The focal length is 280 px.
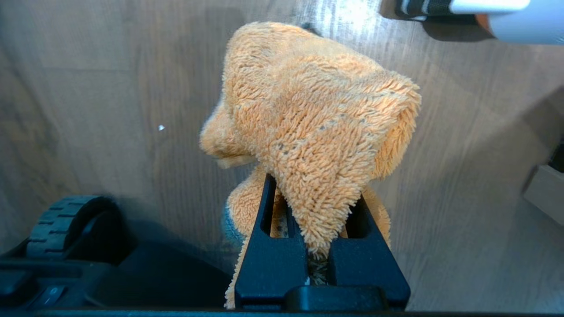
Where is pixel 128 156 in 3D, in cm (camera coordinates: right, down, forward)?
(-24.3, -0.6, 44.8)

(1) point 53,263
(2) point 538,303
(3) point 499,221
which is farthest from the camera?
(2) point 538,303

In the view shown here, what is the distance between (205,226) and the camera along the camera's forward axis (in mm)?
501

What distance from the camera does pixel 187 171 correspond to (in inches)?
17.95

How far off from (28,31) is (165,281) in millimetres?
387

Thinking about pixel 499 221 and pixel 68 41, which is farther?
pixel 499 221

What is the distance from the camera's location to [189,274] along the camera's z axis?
44.2 cm

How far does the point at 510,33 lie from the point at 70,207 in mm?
559

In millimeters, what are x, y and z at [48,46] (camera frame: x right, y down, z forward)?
(-316, -156, 381)

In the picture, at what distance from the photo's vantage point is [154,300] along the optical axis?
1.114 feet

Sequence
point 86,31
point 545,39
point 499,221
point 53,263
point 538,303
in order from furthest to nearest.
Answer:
point 538,303, point 499,221, point 86,31, point 53,263, point 545,39

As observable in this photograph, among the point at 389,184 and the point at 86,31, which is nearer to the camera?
the point at 86,31

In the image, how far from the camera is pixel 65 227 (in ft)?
1.237

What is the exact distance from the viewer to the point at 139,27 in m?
0.368

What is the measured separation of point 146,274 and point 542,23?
0.509 meters

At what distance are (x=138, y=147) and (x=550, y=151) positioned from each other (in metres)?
0.640

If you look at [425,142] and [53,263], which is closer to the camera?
[53,263]

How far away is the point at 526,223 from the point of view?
0.486 m

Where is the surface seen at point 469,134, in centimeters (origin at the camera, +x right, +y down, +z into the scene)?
(28.4, -3.8, 42.0)

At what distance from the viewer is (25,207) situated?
49.8 cm

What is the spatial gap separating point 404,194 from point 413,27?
0.255m

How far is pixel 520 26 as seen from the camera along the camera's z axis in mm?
236

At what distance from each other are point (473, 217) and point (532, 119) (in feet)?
0.594
